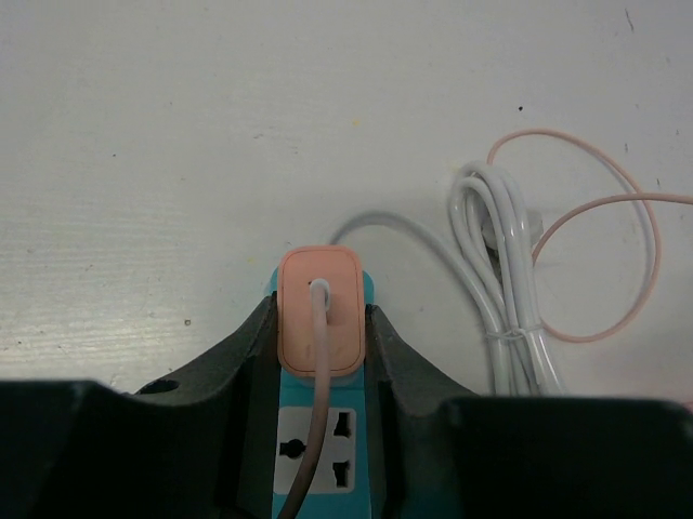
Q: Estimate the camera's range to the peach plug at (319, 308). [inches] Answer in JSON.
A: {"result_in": 5.1}
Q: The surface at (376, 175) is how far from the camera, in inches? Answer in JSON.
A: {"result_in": 10.0}
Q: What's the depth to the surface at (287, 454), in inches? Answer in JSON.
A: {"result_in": 6.8}
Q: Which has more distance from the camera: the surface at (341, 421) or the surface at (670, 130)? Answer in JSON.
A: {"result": "surface at (670, 130)"}
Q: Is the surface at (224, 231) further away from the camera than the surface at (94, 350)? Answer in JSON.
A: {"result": true}
